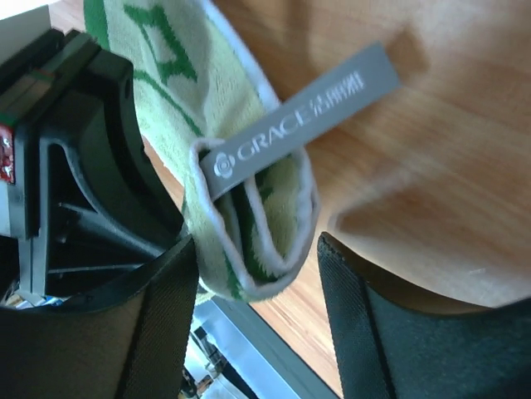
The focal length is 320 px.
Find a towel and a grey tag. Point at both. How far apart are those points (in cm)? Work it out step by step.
Towel: pixel (202, 87), depth: about 14.0 cm
Grey tag: pixel (340, 93), depth: about 8.7 cm
Gap across the image: about 5.2 cm
Depth gap = 14.0 - 8.7 = 5.3 cm
Straight-line distance = sqrt(gap across the image^2 + depth gap^2) = sqrt(5.2^2 + 5.3^2) = 7.4 cm
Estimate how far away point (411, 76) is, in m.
0.08
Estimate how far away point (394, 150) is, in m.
0.10
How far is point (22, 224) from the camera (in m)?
0.10
